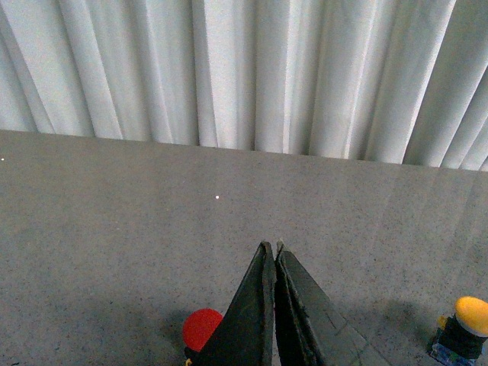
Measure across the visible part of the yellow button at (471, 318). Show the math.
Physical size ≈ 3.4 cm
Opposite edges: (471, 296), (471, 332)
Apparent size = 332 − 296 = 36 px
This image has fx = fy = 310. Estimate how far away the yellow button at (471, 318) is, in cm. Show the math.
Depth = focal length × physical size / apparent size = 310 × 3.4 / 36 = 29.3 cm
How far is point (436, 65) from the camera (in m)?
0.573
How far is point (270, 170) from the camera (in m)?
0.660
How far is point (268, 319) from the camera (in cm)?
6.7
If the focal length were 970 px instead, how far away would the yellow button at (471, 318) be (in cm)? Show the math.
Depth = focal length × physical size / apparent size = 970 × 3.4 / 36 = 91.6 cm
